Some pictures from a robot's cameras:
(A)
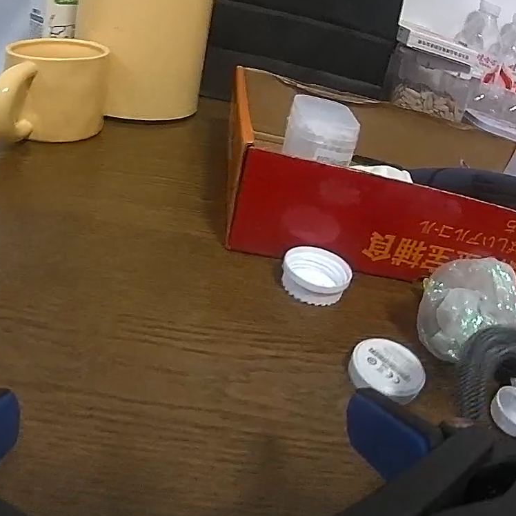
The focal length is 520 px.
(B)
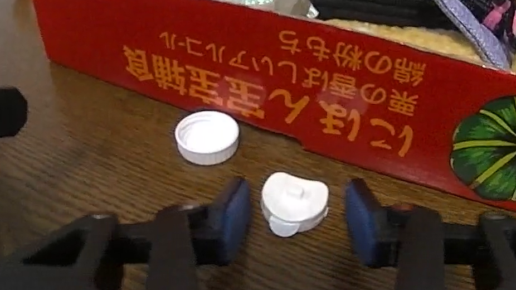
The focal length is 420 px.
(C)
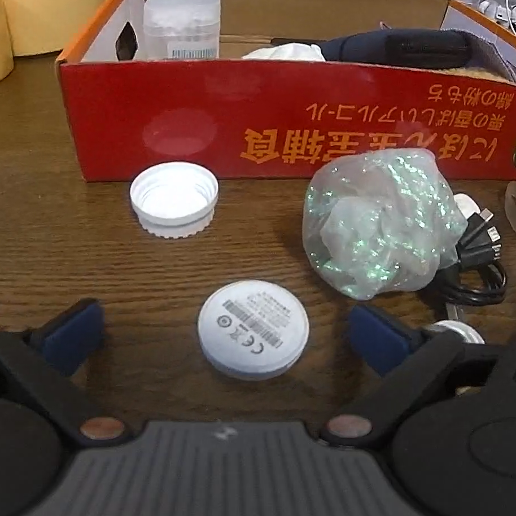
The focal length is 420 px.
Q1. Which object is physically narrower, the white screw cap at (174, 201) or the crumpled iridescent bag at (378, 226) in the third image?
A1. white screw cap

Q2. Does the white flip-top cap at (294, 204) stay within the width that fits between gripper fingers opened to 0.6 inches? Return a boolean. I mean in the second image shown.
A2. false

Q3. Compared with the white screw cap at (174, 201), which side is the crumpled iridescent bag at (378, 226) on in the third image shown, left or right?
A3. right

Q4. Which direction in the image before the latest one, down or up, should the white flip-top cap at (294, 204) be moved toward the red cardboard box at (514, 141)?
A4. up

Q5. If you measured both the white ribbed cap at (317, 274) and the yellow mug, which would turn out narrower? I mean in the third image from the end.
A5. white ribbed cap

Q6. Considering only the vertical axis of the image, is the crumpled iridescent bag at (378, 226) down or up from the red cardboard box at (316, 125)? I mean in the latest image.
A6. down

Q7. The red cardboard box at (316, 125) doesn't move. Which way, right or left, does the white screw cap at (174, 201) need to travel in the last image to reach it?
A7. right

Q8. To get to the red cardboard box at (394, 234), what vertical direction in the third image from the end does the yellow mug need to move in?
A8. down

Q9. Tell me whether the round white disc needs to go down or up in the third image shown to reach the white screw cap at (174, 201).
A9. up

